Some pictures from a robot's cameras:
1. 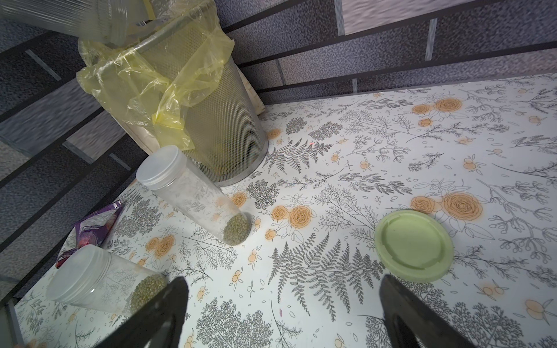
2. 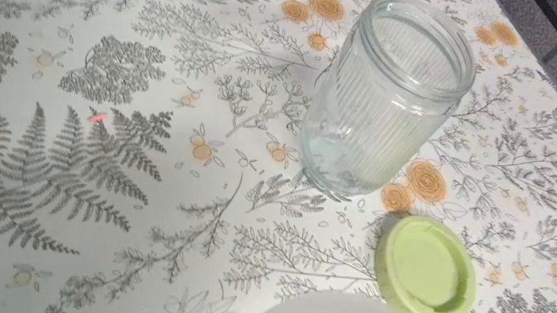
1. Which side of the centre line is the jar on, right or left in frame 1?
left
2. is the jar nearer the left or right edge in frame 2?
right
